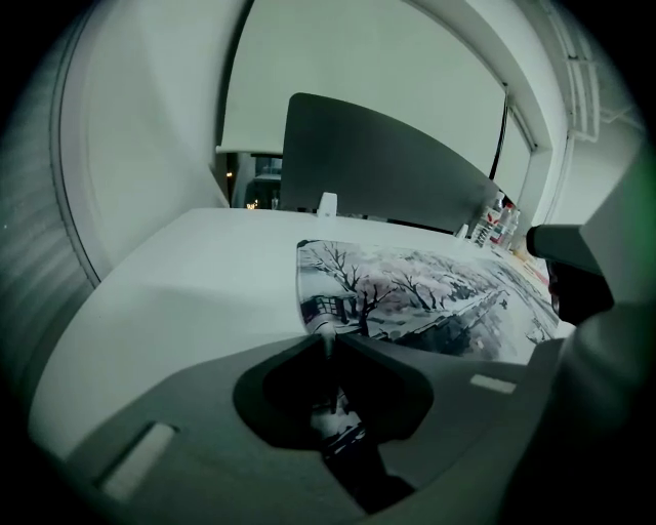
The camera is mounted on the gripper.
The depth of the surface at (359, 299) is 15.6 centimeters.
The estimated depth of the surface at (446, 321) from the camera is 14.6 centimeters.
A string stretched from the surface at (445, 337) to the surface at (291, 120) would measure 40.8 centimeters.
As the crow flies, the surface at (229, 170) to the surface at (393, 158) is 66.2 centimeters.
